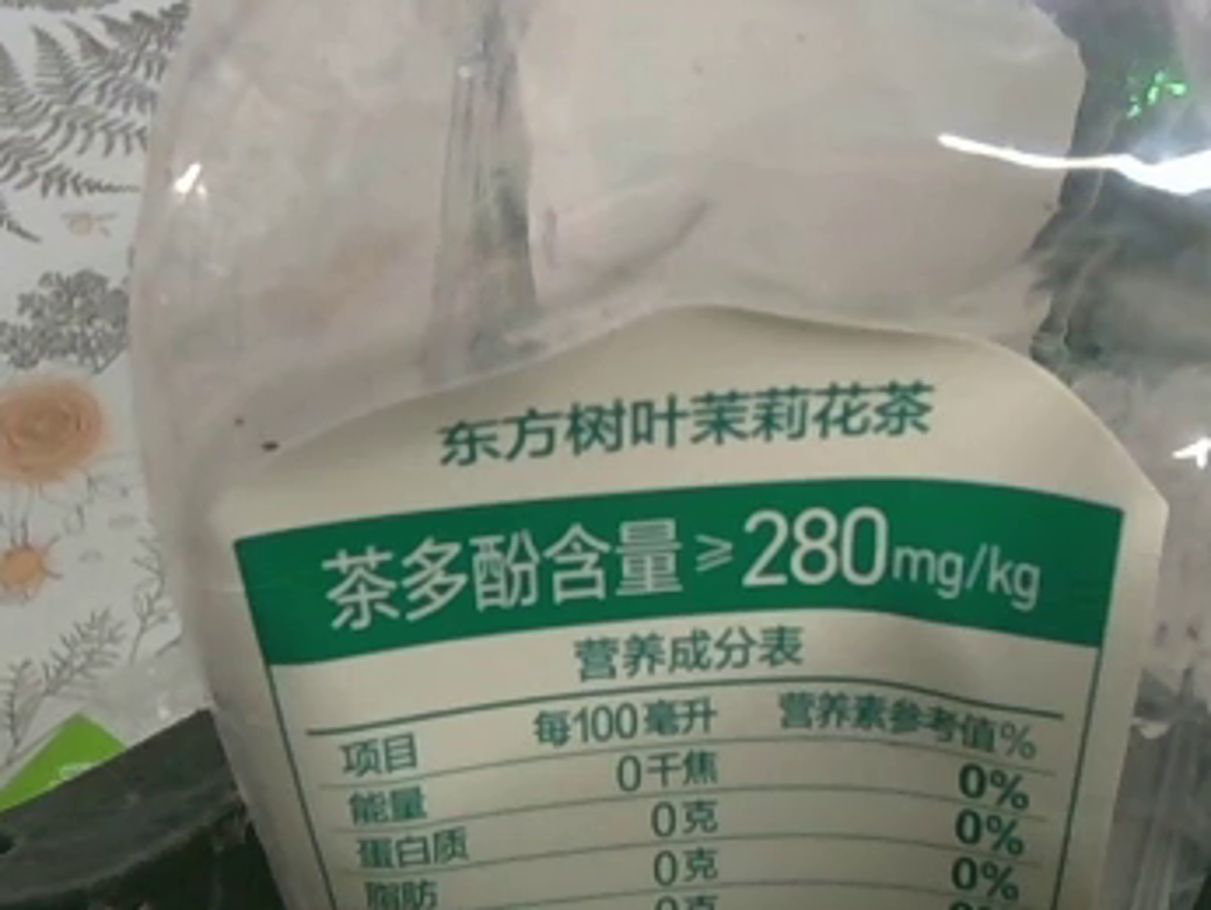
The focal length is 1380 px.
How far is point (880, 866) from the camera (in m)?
0.073
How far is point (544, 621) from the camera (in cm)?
6.6
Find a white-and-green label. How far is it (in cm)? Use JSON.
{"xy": [701, 645], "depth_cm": 6.7}
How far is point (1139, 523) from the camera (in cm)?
6.4
